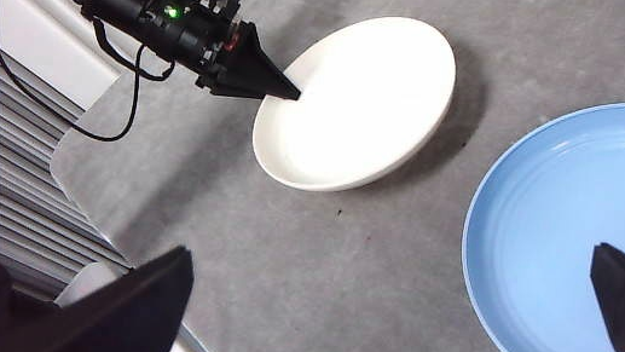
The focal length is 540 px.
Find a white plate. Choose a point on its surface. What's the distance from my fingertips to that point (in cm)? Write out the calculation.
Where the fingertips would meet: at (396, 262), depth ≈ 12.3 cm
White plate: at (375, 84), depth ≈ 51.2 cm
Forward = object depth - fingertip depth = 51.2 - 12.3 = 38.9 cm
Right of the fingertips ≈ -1.6 cm
Down from the fingertips ≈ -7.4 cm
Total distance = sqrt(forward^2 + right^2 + down^2) = sqrt(38.9^2 + (-1.6)^2 + (-7.4)^2) = 39.6 cm
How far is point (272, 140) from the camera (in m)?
0.50
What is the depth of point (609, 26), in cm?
45.2
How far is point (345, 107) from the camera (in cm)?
51.4
